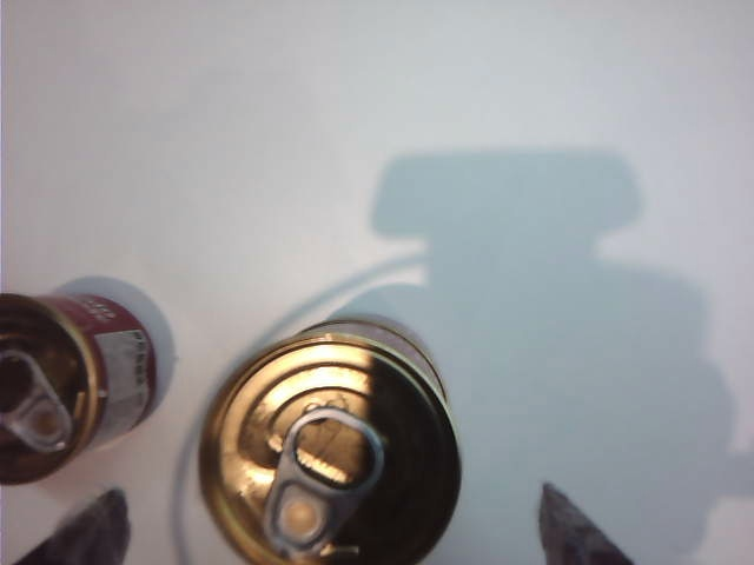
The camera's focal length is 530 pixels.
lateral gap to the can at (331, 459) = left 0.1 in
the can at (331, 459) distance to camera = 4.4 in
